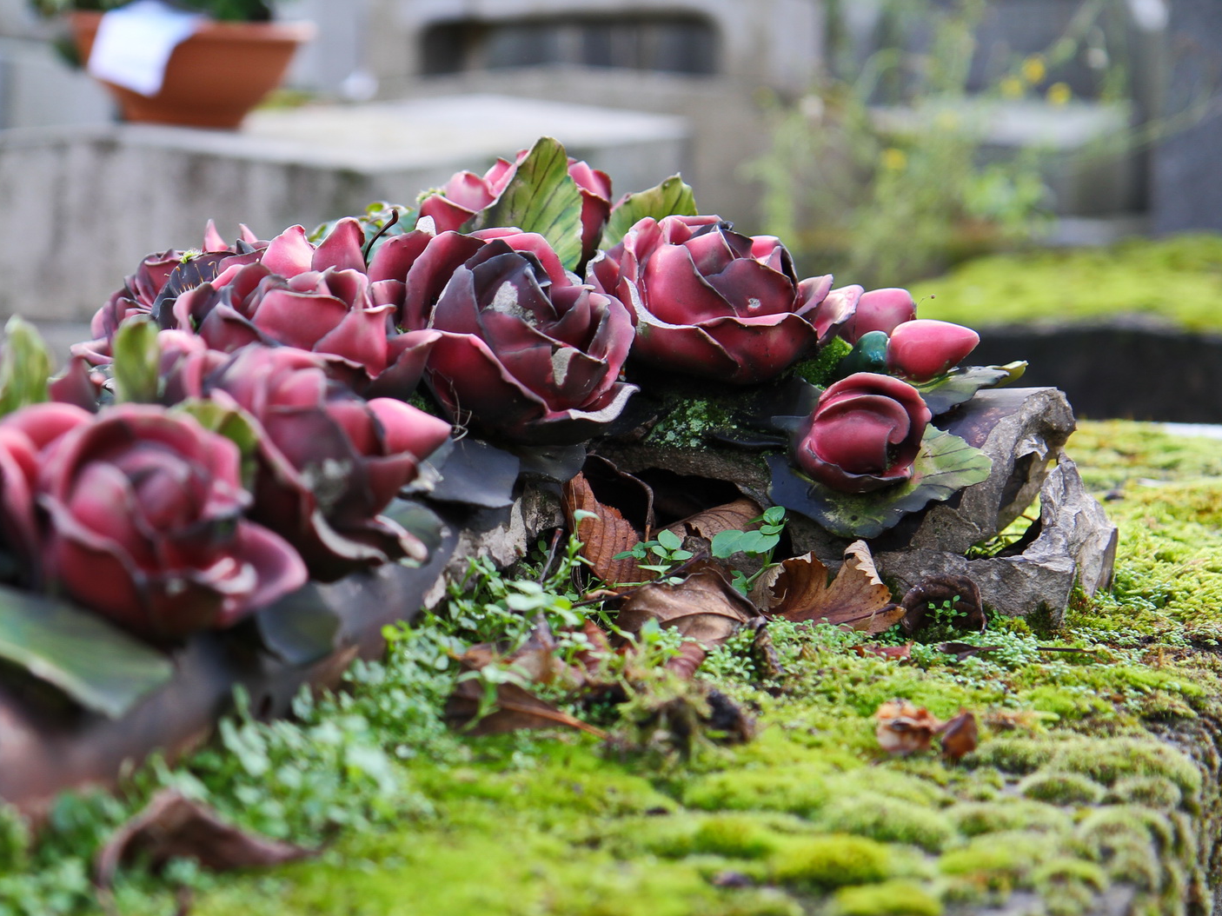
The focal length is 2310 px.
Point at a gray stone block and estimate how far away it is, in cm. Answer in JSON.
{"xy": [165, 190], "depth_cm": 194.9}
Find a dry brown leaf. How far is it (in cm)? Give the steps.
Location: (187, 839)
Endpoints: (109, 839), (308, 852)
Size in pixels = sqrt((308 - 109)**2 + (852 - 839)**2) = 199 px
Real size ~ 5.7 cm
Distance = focal length * real size / size in pixels = 2310 * 5.7 / 199 = 66.2 cm
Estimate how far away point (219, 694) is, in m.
0.70
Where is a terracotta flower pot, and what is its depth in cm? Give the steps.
Location: (209, 73)
Endpoints: (105, 82), (314, 34)
Size in pixels = sqrt((314 - 105)**2 + (82 - 34)**2) = 214 px
Real size ~ 19.2 cm
Distance = focal length * real size / size in pixels = 2310 * 19.2 / 214 = 207.3 cm
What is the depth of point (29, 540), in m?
0.66
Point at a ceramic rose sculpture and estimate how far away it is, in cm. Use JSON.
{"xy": [314, 427], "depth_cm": 71.0}
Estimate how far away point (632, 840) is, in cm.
68.8
